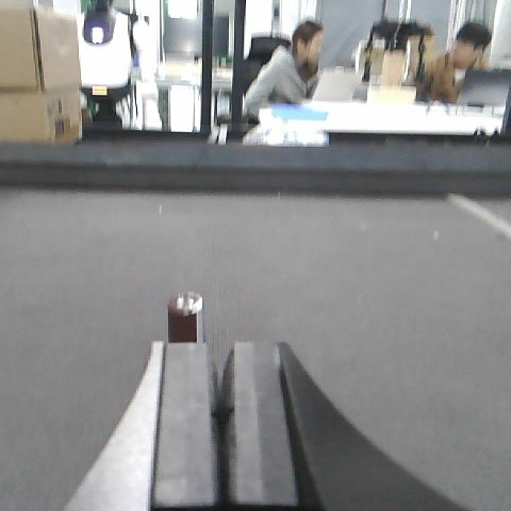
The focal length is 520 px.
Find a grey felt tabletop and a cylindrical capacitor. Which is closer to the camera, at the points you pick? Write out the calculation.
Grey felt tabletop: at (7, 278), depth ~ 57.2 cm
Cylindrical capacitor: at (185, 316), depth ~ 41.8 cm
Comparison: 41.8 < 57.2
Closer: cylindrical capacitor
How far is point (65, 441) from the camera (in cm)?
34.1
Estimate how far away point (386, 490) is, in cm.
6.9
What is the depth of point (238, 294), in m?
0.542
